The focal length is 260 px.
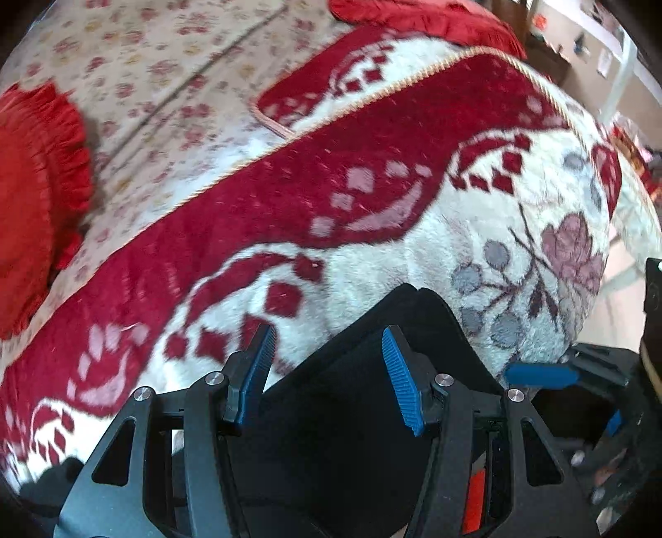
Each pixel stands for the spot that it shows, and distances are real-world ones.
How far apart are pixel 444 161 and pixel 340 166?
10.3cm

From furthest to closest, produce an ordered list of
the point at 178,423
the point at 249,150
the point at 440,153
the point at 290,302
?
the point at 249,150 → the point at 440,153 → the point at 290,302 → the point at 178,423

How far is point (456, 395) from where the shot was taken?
0.07 meters

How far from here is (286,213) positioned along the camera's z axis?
0.19 m

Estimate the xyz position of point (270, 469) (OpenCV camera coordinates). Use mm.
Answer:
(-30, 105, 102)

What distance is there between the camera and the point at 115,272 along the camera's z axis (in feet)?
0.54

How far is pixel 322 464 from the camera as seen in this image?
0.348ft

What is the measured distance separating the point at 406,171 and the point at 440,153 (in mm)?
51

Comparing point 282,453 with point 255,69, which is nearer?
point 282,453

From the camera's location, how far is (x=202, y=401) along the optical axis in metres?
0.07

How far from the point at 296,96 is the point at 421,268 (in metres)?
0.31

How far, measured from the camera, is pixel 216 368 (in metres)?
0.14

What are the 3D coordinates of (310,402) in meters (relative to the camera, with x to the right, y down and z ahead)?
(-0.009, 0.070, 0.123)

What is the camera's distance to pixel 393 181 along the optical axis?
19.8cm

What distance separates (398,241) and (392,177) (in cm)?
6.1

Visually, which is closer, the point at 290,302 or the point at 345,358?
the point at 345,358

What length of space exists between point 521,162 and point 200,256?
1.033 ft

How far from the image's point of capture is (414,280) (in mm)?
169

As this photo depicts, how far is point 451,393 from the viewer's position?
6.9 cm

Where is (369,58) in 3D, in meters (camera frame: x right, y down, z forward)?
(0.061, -0.313, 0.274)

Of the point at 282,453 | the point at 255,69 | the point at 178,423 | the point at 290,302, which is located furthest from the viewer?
the point at 255,69

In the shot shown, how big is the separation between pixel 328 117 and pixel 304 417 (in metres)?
0.26

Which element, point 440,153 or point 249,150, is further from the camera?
point 249,150
